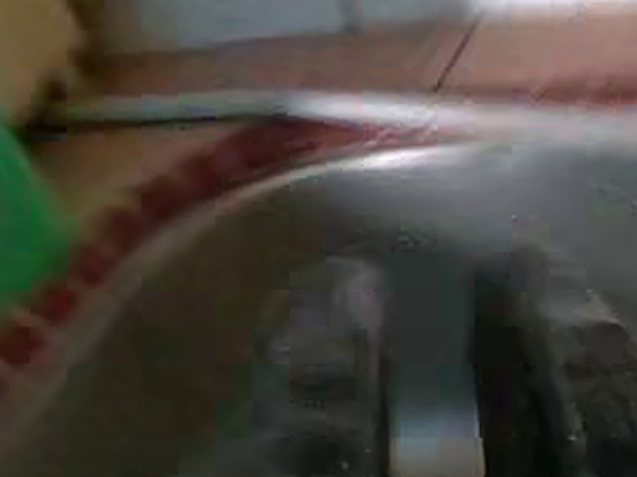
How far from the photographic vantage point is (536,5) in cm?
34.6

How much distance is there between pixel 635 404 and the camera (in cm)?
6.7

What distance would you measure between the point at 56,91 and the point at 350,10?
0.418 ft

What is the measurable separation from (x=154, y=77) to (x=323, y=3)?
0.258ft

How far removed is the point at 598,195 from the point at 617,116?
2.5 centimetres

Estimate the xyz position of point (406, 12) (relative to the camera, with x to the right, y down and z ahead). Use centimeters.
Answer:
(3.5, -8.9, 36.9)

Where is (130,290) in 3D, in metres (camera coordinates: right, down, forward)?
(-0.062, 0.017, 0.310)

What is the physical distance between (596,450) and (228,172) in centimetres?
27.5

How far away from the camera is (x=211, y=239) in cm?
32.4

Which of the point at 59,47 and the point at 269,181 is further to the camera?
the point at 59,47

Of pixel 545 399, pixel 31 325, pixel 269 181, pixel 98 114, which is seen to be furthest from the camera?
pixel 98 114

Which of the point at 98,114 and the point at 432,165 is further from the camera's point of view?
the point at 98,114

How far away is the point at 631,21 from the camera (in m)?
0.33

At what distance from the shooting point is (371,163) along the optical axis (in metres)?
0.31

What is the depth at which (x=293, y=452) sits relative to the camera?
6.3cm

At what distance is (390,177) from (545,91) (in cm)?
5.8

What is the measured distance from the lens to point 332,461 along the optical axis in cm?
6.3

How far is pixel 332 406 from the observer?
0.07 meters

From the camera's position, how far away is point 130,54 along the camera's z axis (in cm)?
42.9

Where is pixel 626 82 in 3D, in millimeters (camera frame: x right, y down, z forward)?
(98, -50, 294)

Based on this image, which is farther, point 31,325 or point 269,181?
point 269,181

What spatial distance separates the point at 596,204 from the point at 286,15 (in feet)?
0.55

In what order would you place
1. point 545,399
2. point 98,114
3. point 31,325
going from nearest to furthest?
point 545,399 < point 31,325 < point 98,114
